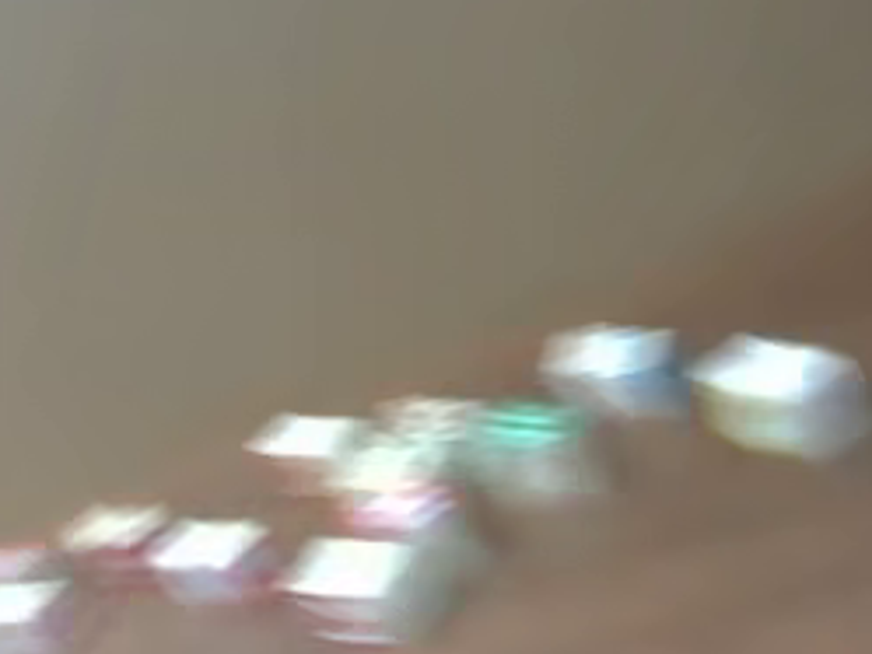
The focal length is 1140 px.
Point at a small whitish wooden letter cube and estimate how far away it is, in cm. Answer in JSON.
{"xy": [786, 389], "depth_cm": 42.5}
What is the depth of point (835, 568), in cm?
37.0
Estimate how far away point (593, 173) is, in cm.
61.8
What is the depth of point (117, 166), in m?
0.653
